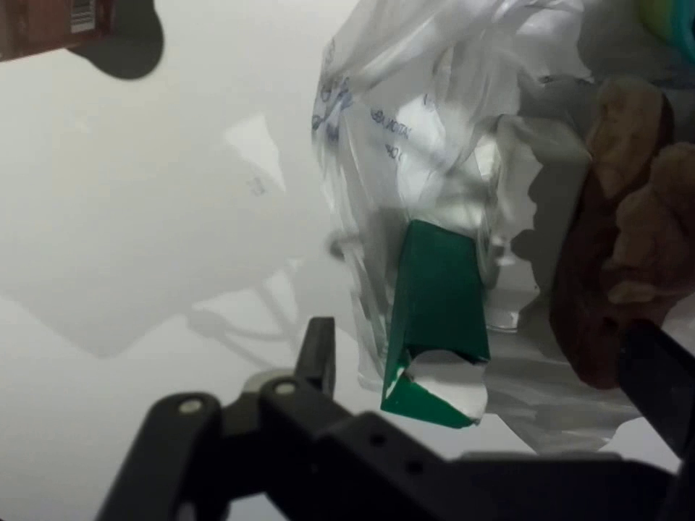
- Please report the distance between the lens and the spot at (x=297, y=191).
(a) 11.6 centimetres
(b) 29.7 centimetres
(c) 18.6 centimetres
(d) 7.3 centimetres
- b
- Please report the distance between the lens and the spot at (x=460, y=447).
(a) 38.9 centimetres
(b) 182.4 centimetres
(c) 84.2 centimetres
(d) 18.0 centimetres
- a
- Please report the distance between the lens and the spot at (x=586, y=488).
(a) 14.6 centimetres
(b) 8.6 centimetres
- b
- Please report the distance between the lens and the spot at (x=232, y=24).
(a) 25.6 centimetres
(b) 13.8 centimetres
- a
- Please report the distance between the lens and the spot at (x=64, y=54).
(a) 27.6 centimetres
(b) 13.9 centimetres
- a
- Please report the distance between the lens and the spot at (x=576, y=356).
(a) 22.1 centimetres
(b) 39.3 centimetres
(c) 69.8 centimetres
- a
